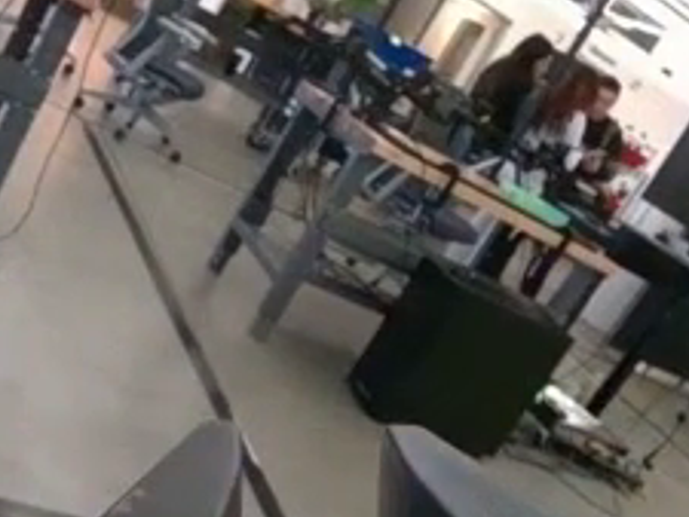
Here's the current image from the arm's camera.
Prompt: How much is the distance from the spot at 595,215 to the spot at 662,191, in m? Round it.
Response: Roughly 0.5 metres in a straight line.

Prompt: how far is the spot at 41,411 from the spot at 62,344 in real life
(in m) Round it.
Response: That's roughly 0.4 metres.

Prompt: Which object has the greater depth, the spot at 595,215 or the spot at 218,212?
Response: The farther one is the spot at 218,212.

